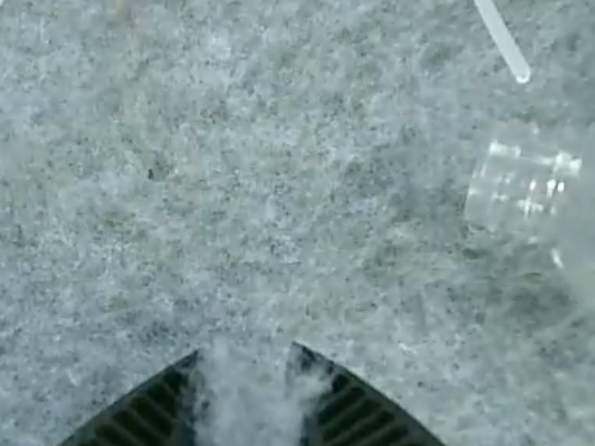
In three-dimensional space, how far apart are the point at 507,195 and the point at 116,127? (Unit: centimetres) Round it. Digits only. 8
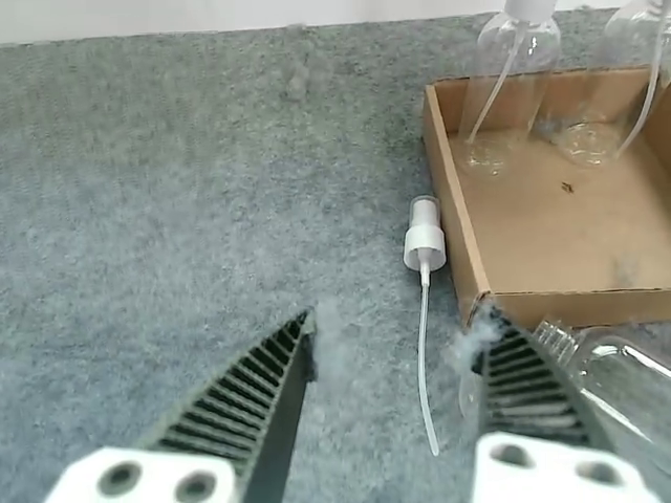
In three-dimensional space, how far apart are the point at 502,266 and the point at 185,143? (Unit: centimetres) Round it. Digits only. 23
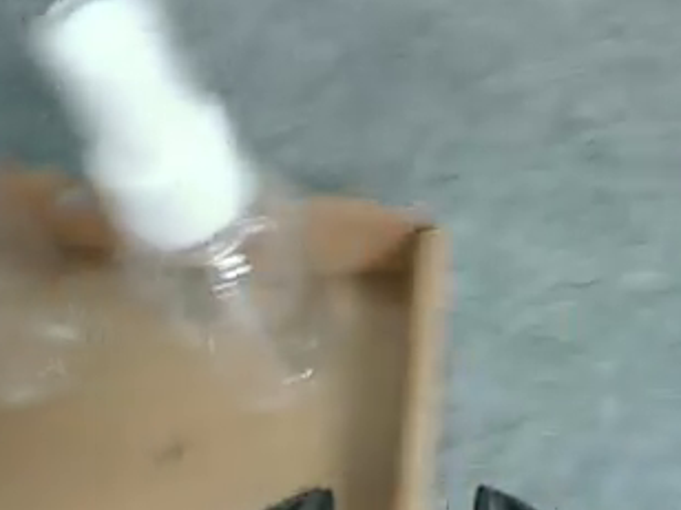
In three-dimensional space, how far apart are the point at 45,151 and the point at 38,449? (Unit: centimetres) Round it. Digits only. 9
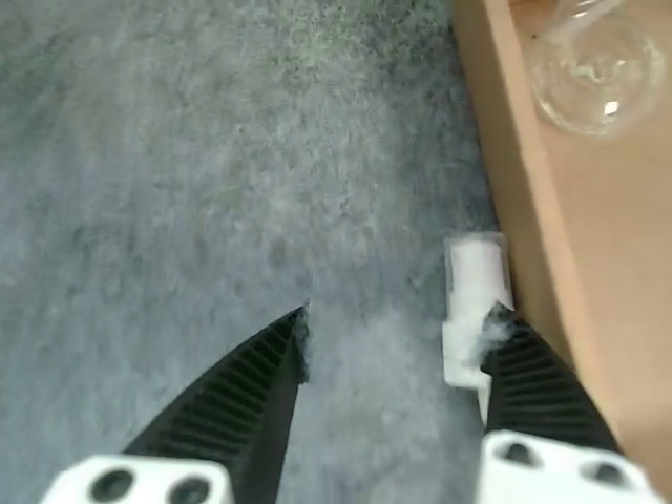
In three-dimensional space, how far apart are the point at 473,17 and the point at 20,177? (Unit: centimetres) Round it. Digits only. 15
